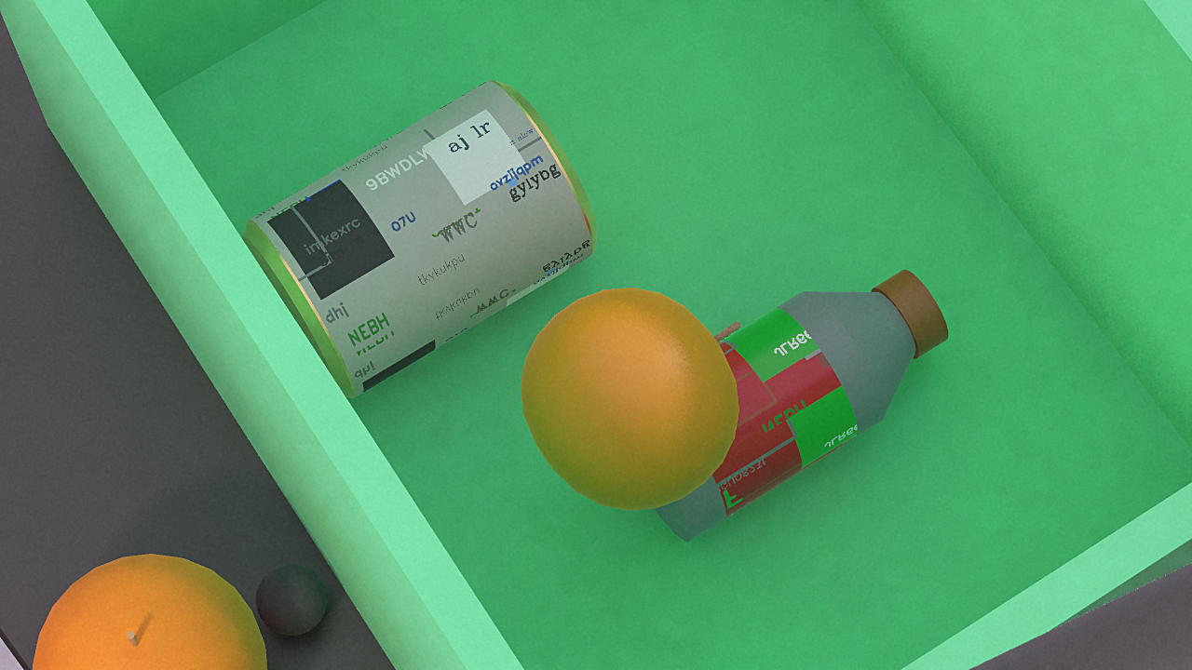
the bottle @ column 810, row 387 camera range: 1.078 metres
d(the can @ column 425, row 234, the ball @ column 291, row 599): 0.137 metres
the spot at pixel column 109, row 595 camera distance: 1.039 metres
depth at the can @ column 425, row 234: 1.078 metres
